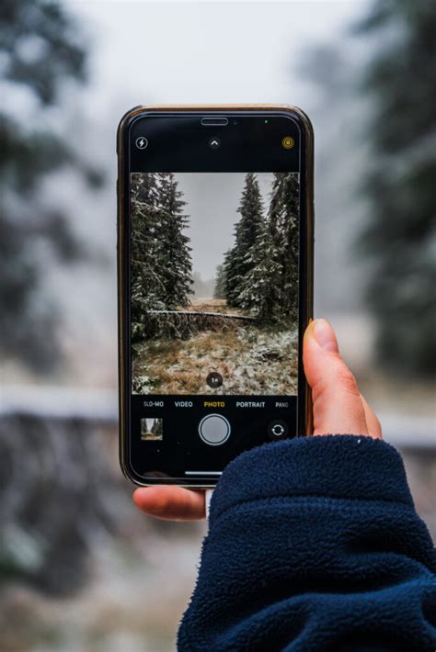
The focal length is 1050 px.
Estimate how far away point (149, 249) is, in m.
0.416
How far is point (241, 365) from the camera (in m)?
0.420
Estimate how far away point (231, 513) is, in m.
0.299
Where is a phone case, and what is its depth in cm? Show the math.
Location: (122, 244)
Opposite edges: (144, 484), (246, 104)
Span in pixels = √((246 - 144)² + (484 - 104)²) = 393 px
Physical span ≈ 15.5 cm
Distance from the camera = focal length × physical span / span in pixels = 1050 × 15.5 / 393 = 41.4 cm
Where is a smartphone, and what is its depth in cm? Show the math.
Location: (211, 285)
Opposite edges: (197, 486), (224, 106)
Span in pixels = √((224 - 197)² + (486 - 106)²) = 381 px
Physical span ≈ 15.2 cm
Distance from the camera = focal length × physical span / span in pixels = 1050 × 15.2 / 381 = 41.9 cm
